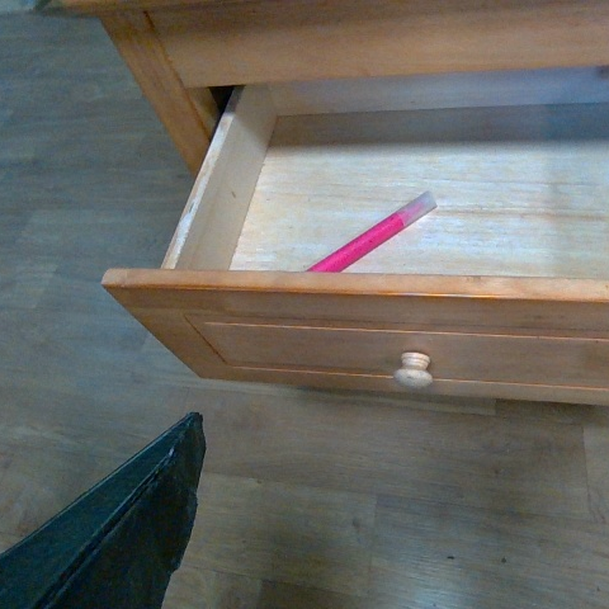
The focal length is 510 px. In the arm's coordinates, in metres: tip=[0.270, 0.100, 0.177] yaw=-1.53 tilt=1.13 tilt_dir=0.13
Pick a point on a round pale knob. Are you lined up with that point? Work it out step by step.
Round pale knob: pixel (415, 371)
Going straight down, the gripper lands: below the picture
Offset right in the picture ≈ -0.006 m
Offset up in the picture ≈ 0.105 m
Picture right, in the arm's axes = (cos(yaw), sin(yaw)) = (cos(-1.53), sin(-1.53)) = (0.041, -0.999)
Picture up, in the arm's axes = (-sin(yaw), cos(yaw)) = (0.999, 0.041)
Move = offset right × picture right + offset up × picture up = -0.006 × (0.041, -0.999) + 0.105 × (0.999, 0.041) = (0.105, 0.010) m
New position = tip + move = (0.270, 0.100) + (0.105, 0.010) = (0.375, 0.110) m
Distance to move = √(0.105² + 0.010²) = 0.105 m
Lined up (within 0.02 m)? 0.105 ≥ 0.02, so no
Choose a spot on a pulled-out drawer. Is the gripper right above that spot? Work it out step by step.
Pulled-out drawer: pixel (371, 333)
Going straight down, the gripper lands: below the picture
Offset right in the picture ≈ -0.030 m
Offset up in the picture ≈ 0.121 m
Picture right, in the arm's axes = (cos(yaw), sin(yaw)) = (cos(-1.53), sin(-1.53)) = (0.041, -0.999)
Picture up, in the arm's axes = (-sin(yaw), cos(yaw)) = (0.999, 0.041)
Move = offset right × picture right + offset up × picture up = -0.030 × (0.041, -0.999) + 0.121 × (0.999, 0.041) = (0.120, 0.035) m
New position = tip + move = (0.270, 0.100) + (0.120, 0.035) = (0.390, 0.135) m
Distance to move = √(0.120² + 0.035²) = 0.125 m
Lined up (within 0.02 m)? 0.125 ≥ 0.02, so no
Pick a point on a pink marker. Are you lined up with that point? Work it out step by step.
Pink marker: pixel (371, 236)
Going straight down, the gripper lands: below the picture
Offset right in the picture ≈ -0.036 m
Offset up in the picture ≈ 0.238 m
Picture right, in the arm's axes = (cos(yaw), sin(yaw)) = (cos(-1.53), sin(-1.53)) = (0.041, -0.999)
Picture up, in the arm's axes = (-sin(yaw), cos(yaw)) = (0.999, 0.041)
Move = offset right × picture right + offset up × picture up = -0.036 × (0.041, -0.999) + 0.238 × (0.999, 0.041) = (0.236, 0.046) m
New position = tip + move = (0.270, 0.100) + (0.236, 0.046) = (0.506, 0.146) m
Distance to move = √(0.236² + 0.046²) = 0.240 m
Lined up (within 0.02 m)? 0.240 ≥ 0.02, so no
